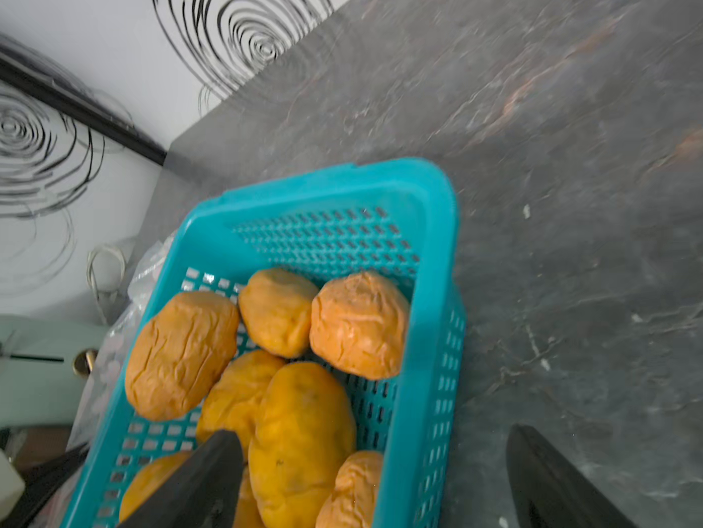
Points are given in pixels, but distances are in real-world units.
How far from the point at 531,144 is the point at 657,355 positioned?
140mm

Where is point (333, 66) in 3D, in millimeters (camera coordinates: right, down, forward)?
(-22, -244, 441)

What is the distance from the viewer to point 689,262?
15.2 centimetres

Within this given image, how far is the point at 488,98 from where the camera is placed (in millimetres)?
261

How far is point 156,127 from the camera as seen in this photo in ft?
2.631

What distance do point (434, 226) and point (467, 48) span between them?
246 millimetres

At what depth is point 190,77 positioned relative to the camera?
2.174 ft

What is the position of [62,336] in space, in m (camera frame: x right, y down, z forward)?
(-0.410, 0.095, 0.515)

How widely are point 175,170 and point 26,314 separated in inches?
13.96

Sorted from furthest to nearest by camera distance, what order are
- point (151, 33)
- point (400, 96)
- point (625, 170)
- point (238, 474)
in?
point (151, 33) > point (400, 96) > point (625, 170) > point (238, 474)

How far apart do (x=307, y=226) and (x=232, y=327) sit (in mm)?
96

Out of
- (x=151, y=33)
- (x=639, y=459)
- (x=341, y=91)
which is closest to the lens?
(x=639, y=459)

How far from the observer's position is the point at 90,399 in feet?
1.483

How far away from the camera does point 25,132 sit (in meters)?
0.692

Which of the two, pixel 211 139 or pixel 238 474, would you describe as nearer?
pixel 238 474

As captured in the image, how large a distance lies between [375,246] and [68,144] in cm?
82.7

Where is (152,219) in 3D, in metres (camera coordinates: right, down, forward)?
(-0.403, -0.086, 0.720)

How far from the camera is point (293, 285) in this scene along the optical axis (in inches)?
10.23

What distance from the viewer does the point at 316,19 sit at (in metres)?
0.516

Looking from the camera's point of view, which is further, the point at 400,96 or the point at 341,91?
the point at 341,91

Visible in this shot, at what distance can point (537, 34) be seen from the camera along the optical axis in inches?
9.80

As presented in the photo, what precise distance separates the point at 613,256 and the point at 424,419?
143 mm

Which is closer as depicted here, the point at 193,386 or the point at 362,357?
the point at 362,357
